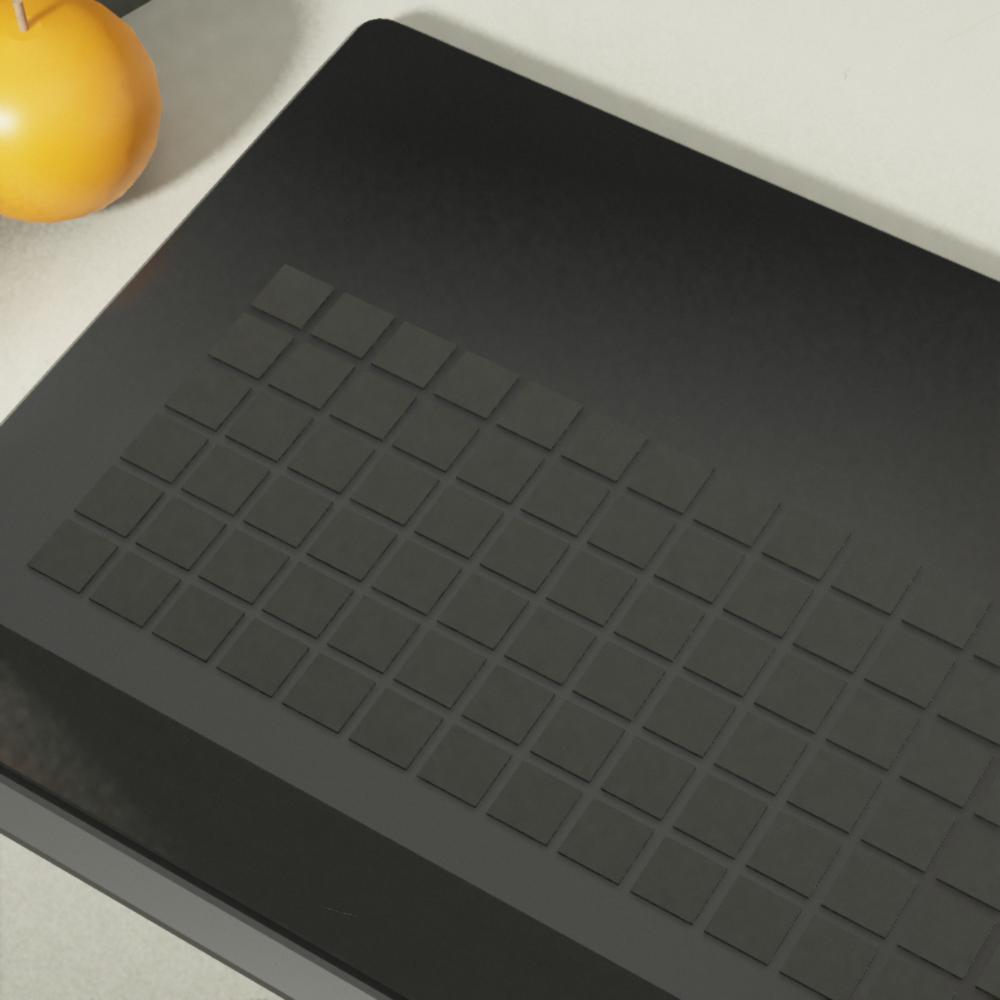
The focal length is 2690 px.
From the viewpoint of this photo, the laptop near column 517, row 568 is 65.1 cm away.
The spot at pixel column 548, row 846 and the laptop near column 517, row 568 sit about 7.5 cm from each other.
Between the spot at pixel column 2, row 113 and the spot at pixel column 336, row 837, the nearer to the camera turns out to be the spot at pixel column 336, row 837.
